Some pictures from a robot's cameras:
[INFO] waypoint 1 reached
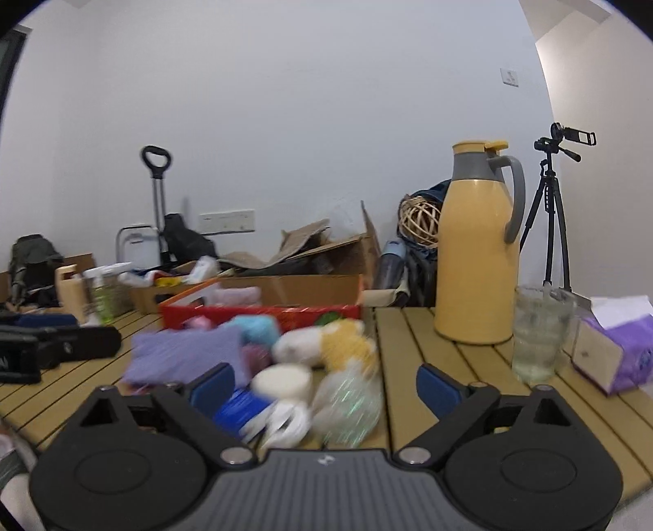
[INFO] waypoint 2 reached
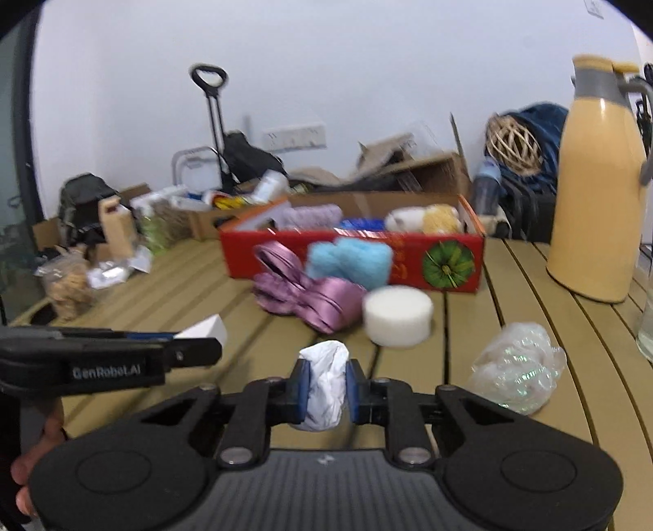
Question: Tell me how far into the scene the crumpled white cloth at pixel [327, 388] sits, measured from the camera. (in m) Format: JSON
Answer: {"estimate_m": 0.131}

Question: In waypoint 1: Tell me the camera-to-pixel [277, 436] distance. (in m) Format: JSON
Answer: {"estimate_m": 0.232}

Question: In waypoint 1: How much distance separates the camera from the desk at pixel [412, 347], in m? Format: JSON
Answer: {"estimate_m": 0.430}

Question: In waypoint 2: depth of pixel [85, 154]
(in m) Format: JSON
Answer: {"estimate_m": 1.273}

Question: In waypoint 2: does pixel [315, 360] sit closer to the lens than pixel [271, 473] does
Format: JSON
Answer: {"estimate": false}

